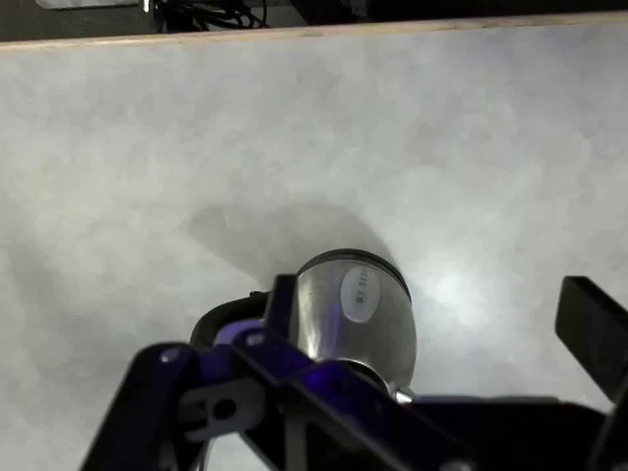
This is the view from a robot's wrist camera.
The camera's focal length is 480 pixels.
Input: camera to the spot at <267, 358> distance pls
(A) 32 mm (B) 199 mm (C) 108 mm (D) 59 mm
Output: C
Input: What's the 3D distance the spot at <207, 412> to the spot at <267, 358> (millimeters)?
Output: 20 mm
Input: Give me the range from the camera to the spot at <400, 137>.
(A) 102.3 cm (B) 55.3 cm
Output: B
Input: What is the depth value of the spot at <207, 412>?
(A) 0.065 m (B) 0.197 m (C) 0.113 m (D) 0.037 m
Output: C
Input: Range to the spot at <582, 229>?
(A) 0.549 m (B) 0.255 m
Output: A
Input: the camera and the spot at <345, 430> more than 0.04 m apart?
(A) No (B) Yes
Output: B
